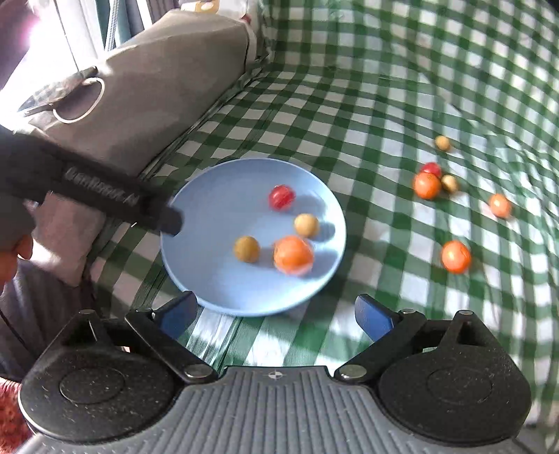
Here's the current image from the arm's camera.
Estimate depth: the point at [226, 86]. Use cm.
Its depth is about 42.3 cm.

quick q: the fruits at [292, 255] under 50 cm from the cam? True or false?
True.

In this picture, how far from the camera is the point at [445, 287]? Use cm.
Roughly 24.4 cm.

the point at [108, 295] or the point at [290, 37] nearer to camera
That would be the point at [108, 295].

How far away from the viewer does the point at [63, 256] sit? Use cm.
Roughly 21.7 cm.

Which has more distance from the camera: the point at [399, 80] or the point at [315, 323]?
The farther one is the point at [399, 80].

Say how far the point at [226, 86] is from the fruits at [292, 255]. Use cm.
They're about 36.2 cm apart.

